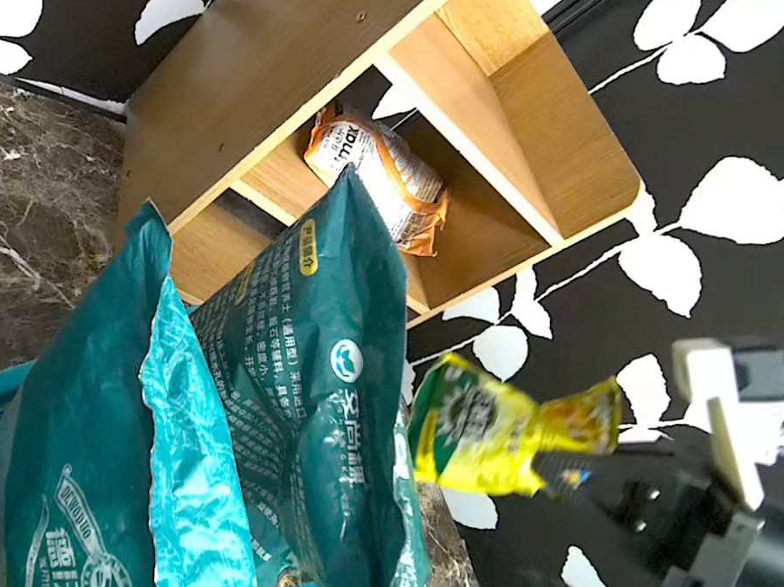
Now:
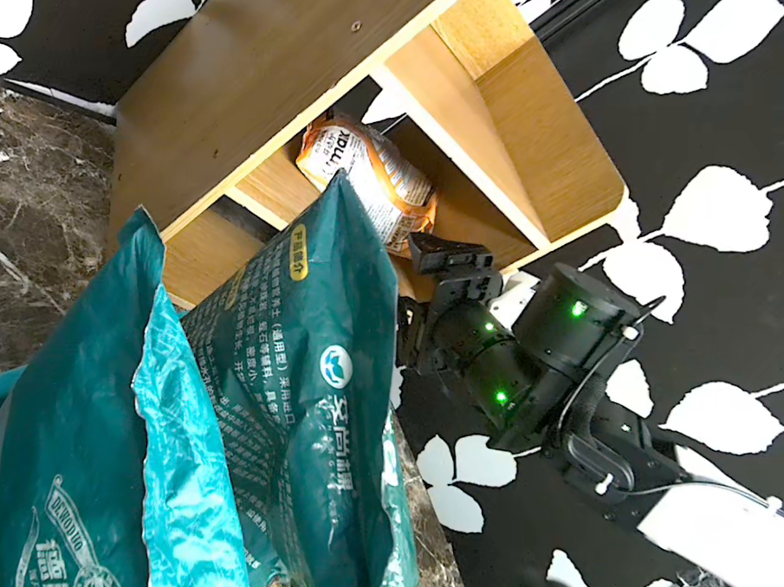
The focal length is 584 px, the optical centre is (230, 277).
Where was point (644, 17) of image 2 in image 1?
[659, 7]
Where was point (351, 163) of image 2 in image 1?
[360, 158]
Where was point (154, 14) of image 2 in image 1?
[163, 11]
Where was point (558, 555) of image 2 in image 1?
[573, 551]
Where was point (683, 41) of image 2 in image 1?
[699, 30]
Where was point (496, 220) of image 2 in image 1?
[509, 217]
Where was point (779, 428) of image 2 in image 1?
out of view
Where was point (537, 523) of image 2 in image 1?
[550, 520]
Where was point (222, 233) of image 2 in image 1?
[230, 230]
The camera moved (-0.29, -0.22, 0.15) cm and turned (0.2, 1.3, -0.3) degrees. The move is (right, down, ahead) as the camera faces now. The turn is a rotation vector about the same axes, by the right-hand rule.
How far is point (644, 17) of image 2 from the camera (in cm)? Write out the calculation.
Match in image 1: (659, 7)
Lens distortion: small, but non-square pixels can throw off triangulation
Estimated depth ≈ 78.5 cm
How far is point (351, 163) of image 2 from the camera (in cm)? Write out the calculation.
Match in image 1: (360, 158)
Lens distortion: small
Corrected for the turn = (360, 158) rotated by (-0.2, -1.3, 0.3) degrees = (347, 161)
Shift in x = 347 - 351 = -4 px, too small to triangulate
Estimated depth ≈ 58.9 cm
